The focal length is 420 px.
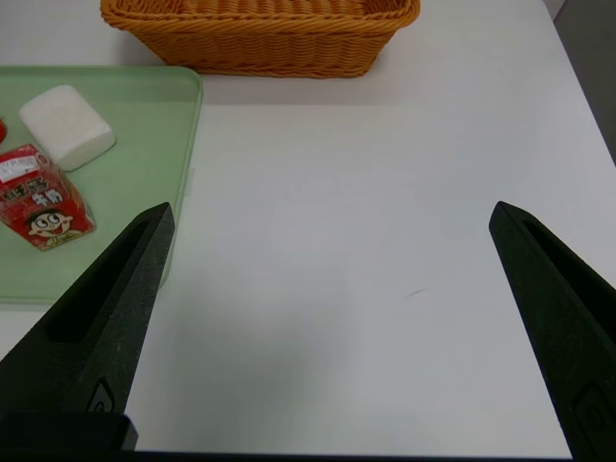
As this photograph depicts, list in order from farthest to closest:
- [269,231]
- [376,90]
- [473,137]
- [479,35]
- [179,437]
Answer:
1. [479,35]
2. [376,90]
3. [473,137]
4. [269,231]
5. [179,437]

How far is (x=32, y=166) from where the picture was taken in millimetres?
273

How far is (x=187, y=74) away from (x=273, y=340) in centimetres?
30.0

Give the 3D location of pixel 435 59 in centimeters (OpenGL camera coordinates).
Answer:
(14.3, 19.3, -47.3)

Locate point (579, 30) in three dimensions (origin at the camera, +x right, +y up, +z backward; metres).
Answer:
(0.493, 0.365, -0.771)

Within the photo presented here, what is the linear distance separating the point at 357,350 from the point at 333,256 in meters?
0.078

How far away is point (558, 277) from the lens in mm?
89

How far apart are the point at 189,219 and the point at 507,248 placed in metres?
0.297

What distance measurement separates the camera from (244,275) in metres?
0.338

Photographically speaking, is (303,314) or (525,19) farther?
(525,19)

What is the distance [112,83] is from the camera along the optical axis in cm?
44.4

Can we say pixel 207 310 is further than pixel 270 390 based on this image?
Yes

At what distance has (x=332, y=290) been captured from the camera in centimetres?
33.3

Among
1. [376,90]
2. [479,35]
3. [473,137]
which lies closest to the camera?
[473,137]

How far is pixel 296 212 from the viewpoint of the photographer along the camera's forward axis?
36.9 cm

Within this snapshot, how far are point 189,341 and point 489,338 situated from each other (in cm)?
22.6

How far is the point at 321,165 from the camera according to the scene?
0.396m

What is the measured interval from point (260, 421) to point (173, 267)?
5.50 inches

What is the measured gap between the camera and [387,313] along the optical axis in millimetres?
324

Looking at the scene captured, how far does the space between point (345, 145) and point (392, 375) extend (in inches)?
8.53

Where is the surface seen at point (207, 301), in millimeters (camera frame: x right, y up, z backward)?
(-80, -56, -327)

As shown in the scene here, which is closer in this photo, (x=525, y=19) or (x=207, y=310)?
(x=207, y=310)

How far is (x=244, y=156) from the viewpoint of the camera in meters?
0.400
